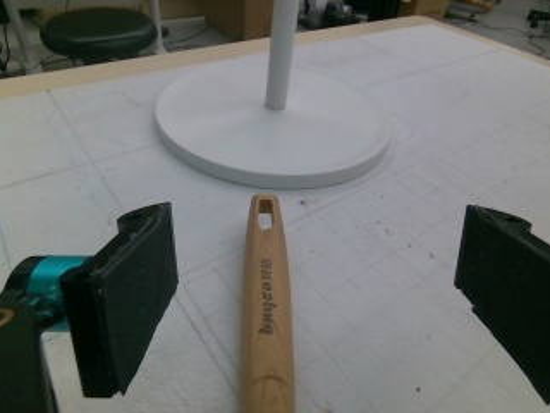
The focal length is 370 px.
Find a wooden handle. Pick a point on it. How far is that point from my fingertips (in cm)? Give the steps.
Where the fingertips would meet: pixel (312, 231), depth ≈ 11.4 cm
Wooden handle: pixel (265, 302), depth ≈ 17.2 cm
Forward = object depth - fingertip depth = 17.2 - 11.4 = 5.8 cm
Right of the fingertips ≈ -1.6 cm
Down from the fingertips ≈ 3.7 cm
Total distance = √(forward² + right² + down²) = √(5.8² + (-1.6)² + 3.7²) = 7.1 cm
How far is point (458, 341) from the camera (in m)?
0.190
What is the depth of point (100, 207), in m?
0.239
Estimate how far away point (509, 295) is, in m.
0.080
